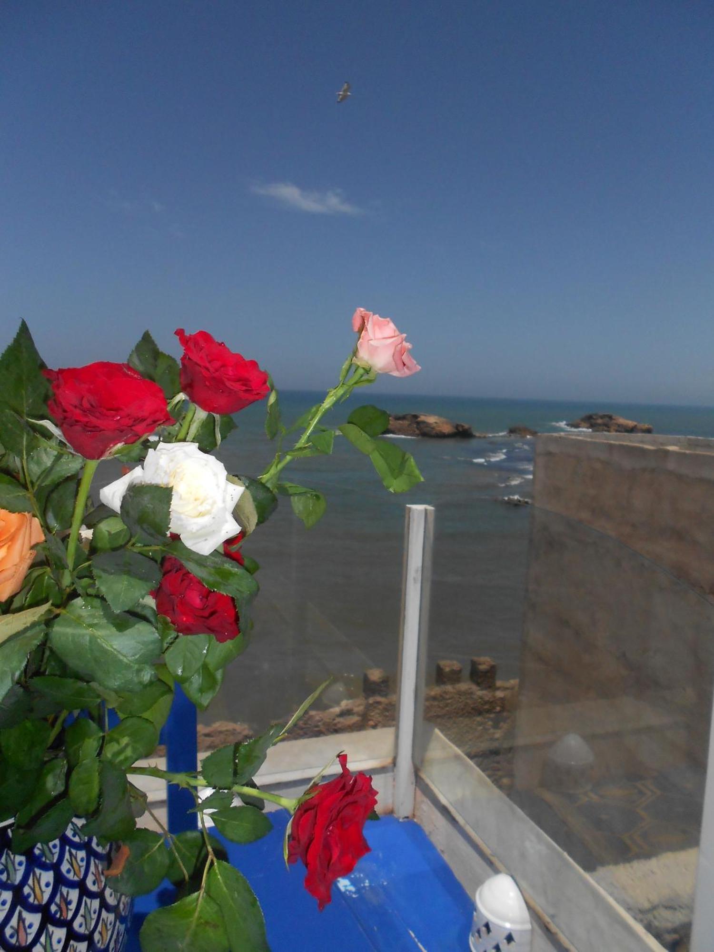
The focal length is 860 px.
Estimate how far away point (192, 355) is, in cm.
51.2
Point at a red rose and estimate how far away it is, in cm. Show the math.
Location: (331, 830)
Opposite edges: (310, 893), (346, 756)
Apparent size = sqrt((346 - 310)^2 + (893 - 756)^2) = 142 px
Real size ≈ 8.5 cm
Depth = focal length * real size / apparent size = 860 * 8.5 / 142 = 51.5 cm
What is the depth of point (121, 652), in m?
0.491
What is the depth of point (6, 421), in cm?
51.6
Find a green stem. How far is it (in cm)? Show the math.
Location: (202, 781)
Opposite edges: (129, 768), (295, 802)
Apparent size = sqrt((295 - 129)^2 + (802 - 768)^2) = 169 px
Real size ≈ 11.0 cm
Depth = focal length * real size / apparent size = 860 * 11.0 / 169 = 56.0 cm
